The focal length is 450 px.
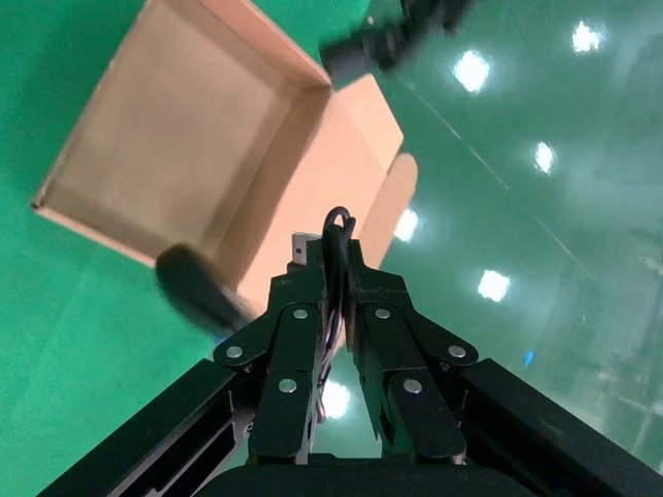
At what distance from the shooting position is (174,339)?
0.41 metres

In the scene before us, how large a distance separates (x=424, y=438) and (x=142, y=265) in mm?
354

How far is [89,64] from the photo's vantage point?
337 mm

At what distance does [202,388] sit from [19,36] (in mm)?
343

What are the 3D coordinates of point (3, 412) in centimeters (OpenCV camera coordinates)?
(-25.5, 12.8, 33.4)

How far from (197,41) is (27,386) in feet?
1.04

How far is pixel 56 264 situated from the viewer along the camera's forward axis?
1.104 ft

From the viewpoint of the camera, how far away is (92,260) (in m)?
0.35

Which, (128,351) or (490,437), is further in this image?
(128,351)

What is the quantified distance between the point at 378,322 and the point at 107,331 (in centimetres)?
33.2

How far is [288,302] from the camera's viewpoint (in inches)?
4.72

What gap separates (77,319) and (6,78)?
0.18m

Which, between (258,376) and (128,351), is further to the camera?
(128,351)

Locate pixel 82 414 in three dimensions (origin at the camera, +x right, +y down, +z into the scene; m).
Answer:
(-0.209, 0.140, 0.365)

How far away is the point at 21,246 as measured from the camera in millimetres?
321

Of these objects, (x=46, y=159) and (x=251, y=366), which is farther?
(x=46, y=159)

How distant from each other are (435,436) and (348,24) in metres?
0.49

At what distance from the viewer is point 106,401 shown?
37.9cm

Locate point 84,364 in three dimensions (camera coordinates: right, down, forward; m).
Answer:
(-0.205, 0.097, 0.361)

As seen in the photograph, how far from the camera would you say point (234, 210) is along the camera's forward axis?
42.7 centimetres

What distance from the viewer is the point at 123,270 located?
0.37 metres
